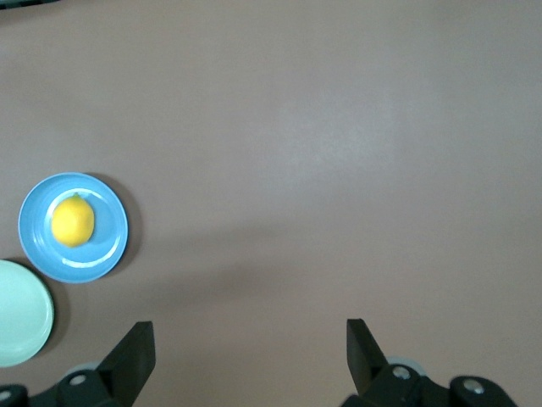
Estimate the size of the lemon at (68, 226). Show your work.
True span ≈ 7.5 cm
Opposite edges: (56, 239), (89, 206)
Span in pixels = √((89 − 56)² + (239 − 206)²) = 47 px
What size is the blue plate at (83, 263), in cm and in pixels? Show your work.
True span ≈ 19.7 cm
Opposite edges: (73, 173), (73, 282)
Span in pixels = 282 − 173 = 109 px
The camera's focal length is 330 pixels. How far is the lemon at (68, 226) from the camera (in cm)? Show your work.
Distance from the camera = focal length × true span ÷ span in pixels = 330 × 7.5 ÷ 47 = 52.7 cm
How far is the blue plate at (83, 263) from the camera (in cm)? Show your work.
Distance from the camera = focal length × true span ÷ span in pixels = 330 × 19.7 ÷ 109 = 59.6 cm
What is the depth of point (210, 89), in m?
0.575
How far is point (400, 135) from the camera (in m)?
0.570
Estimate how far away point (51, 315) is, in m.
0.600
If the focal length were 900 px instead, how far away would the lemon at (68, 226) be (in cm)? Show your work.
Distance from the camera = focal length × true span ÷ span in pixels = 900 × 7.5 ÷ 47 = 143.6 cm
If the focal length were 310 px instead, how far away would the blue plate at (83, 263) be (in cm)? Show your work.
Distance from the camera = focal length × true span ÷ span in pixels = 310 × 19.7 ÷ 109 = 56.0 cm
